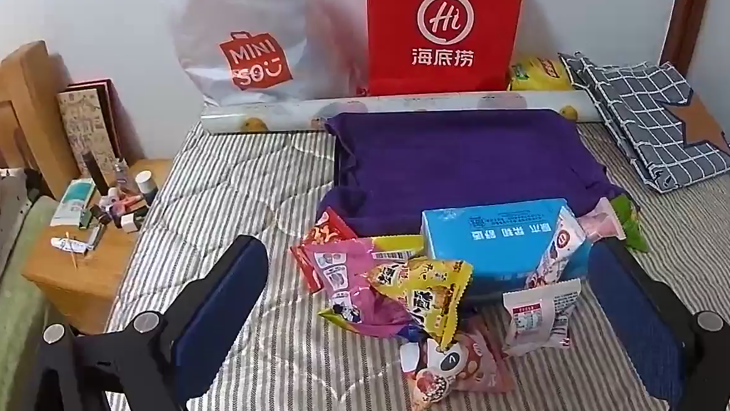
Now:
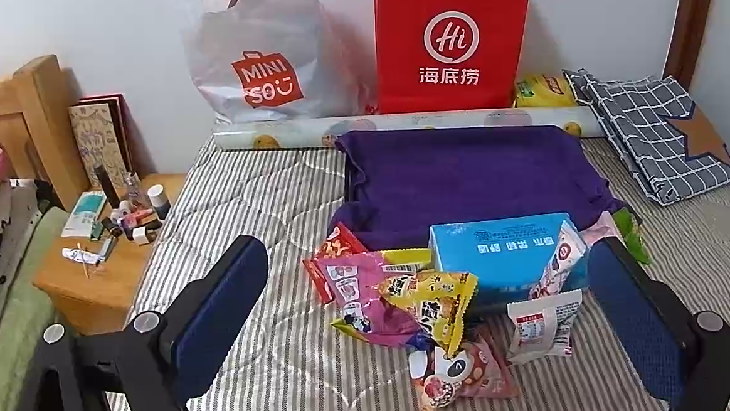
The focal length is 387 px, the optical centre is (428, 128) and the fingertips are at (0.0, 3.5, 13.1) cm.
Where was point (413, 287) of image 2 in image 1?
[404, 276]
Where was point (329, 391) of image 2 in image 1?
[318, 385]
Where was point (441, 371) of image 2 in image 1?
[433, 364]
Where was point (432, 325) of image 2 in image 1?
[424, 316]
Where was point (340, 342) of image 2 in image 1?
[329, 333]
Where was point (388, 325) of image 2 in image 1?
[378, 315]
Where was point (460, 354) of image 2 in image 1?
[454, 346]
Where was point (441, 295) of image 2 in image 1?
[433, 285]
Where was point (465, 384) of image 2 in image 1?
[458, 378]
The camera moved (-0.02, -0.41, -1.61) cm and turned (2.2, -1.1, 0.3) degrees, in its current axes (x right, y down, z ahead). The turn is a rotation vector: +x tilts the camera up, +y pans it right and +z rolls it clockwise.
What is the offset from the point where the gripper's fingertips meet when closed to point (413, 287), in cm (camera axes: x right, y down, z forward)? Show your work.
Match in image 1: (404, 276)
Lens distortion: small
Without the rotation = (404, 276) rotated by (-2.2, 1.1, -0.3) degrees = (412, 293)
Shift in y = 293 − 287 = 6 px, too small to triangulate
Estimated depth ≈ 27.3 cm
Right of the camera ≈ -1.1 cm
Down from the camera ≈ 11.9 cm
Offset = (right, down, depth) − fingertips = (-1.1, 11.9, 27.3) − (0.0, 3.5, 13.1) = (-1.1, 8.4, 14.2) cm
Between the fingers? no
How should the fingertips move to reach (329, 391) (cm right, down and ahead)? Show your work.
Match in image 1: (318, 385)
Lens distortion: too large to triangulate
Estimated depth ≈ 26.5 cm
Right of the camera ≈ -8.4 cm
Down from the camera ≈ 22.3 cm
Offset = (right, down, depth) − fingertips = (-8.4, 22.3, 26.5) − (0.0, 3.5, 13.1) = (-8.4, 18.8, 13.4) cm
Between the fingers? no
